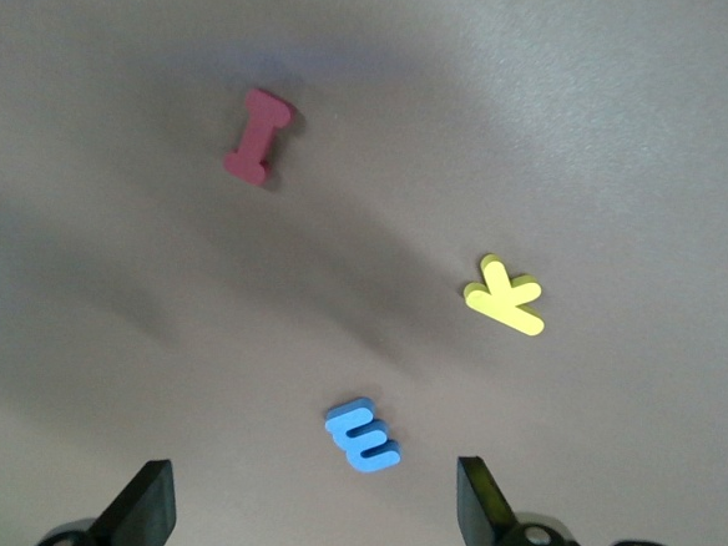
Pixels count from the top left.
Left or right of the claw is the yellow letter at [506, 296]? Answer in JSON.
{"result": "right"}
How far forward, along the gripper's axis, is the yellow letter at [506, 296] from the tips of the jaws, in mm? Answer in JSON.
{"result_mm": 26}
